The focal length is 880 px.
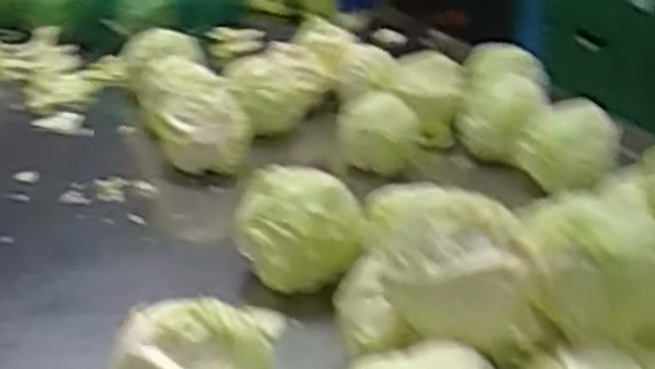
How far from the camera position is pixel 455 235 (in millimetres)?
662

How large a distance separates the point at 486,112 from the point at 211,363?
758 mm

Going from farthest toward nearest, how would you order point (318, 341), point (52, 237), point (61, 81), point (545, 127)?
point (61, 81) → point (545, 127) → point (52, 237) → point (318, 341)

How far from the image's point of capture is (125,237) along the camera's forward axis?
1.027 metres

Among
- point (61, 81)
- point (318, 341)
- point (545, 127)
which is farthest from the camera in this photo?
point (61, 81)

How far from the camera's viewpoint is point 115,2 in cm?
167.0

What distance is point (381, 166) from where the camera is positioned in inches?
48.24

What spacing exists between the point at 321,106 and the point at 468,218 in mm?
756

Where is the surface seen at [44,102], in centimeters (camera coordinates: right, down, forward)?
(-44.7, -13.0, 140.1)

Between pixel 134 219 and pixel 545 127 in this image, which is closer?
pixel 134 219

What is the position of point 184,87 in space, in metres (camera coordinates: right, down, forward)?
(-0.197, -0.134, 1.221)

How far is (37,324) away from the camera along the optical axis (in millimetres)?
849

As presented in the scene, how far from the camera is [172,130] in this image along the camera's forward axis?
1151 millimetres

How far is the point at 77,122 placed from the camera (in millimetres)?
1306

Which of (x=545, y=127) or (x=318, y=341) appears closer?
(x=318, y=341)

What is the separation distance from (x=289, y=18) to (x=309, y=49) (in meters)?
0.586

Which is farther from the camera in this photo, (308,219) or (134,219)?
(134,219)

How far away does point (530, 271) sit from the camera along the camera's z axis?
2.188ft

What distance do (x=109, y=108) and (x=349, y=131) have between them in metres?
0.449

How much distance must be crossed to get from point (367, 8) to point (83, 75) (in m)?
0.738

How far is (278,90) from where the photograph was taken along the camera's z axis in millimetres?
1265

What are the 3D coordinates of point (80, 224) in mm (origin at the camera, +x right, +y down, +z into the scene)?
(-292, 47, 1046)

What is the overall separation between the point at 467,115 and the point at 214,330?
2.391ft
